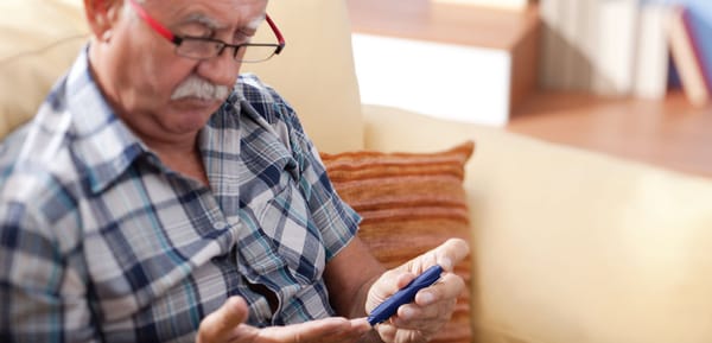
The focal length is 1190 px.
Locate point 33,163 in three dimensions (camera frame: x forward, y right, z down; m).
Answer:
(1.22, -0.33, -0.01)

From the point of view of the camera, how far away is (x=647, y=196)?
1.79m

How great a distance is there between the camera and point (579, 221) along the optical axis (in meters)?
1.79

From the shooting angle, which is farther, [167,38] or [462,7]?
[462,7]

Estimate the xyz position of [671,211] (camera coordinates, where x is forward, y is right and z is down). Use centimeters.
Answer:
(176, 47, 6)

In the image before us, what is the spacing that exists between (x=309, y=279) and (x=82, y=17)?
1.48 ft

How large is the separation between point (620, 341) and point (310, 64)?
615 millimetres

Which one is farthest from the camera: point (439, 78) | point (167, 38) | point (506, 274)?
point (439, 78)

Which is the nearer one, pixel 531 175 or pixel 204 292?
pixel 204 292

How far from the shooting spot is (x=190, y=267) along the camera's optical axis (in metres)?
1.30

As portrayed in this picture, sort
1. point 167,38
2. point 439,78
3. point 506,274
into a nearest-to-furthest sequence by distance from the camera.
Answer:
point 167,38 → point 506,274 → point 439,78

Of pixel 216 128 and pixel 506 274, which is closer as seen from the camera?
pixel 216 128

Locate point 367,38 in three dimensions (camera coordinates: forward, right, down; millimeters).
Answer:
(3164, 30, -354)

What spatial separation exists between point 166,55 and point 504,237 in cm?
76

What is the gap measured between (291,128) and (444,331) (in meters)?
0.40

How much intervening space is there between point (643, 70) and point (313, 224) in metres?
2.01

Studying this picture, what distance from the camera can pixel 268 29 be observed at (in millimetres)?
1732

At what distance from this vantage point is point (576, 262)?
5.80 ft

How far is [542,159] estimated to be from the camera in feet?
6.15

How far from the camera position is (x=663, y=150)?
302 cm

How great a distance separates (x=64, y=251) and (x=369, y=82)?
6.61 feet

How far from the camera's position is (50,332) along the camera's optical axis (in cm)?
119

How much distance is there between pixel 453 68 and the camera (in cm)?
312
